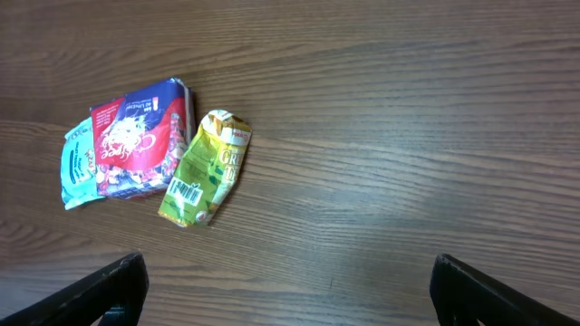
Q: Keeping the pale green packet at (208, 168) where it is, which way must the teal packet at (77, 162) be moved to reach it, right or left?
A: right
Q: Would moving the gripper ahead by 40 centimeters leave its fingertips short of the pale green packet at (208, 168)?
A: no
